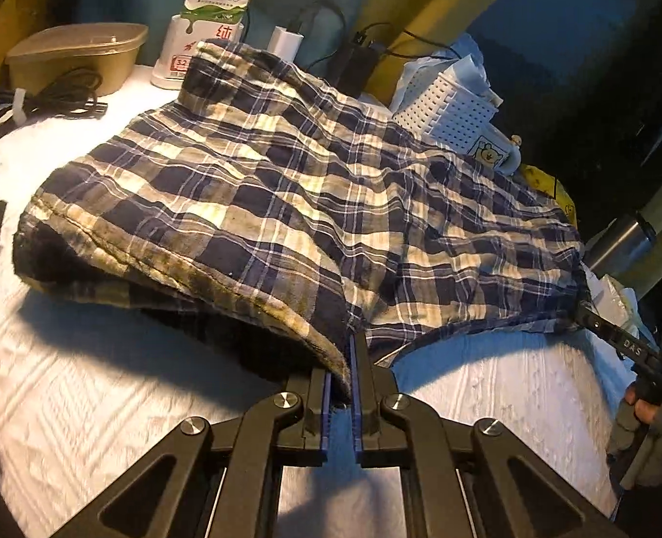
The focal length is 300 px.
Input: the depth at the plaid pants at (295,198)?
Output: 6.4 in
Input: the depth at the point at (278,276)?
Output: 4.3 in
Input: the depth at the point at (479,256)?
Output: 8.0 in
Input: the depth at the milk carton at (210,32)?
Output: 8.1 in
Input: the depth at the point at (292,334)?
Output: 3.9 in
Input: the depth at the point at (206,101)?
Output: 6.7 in
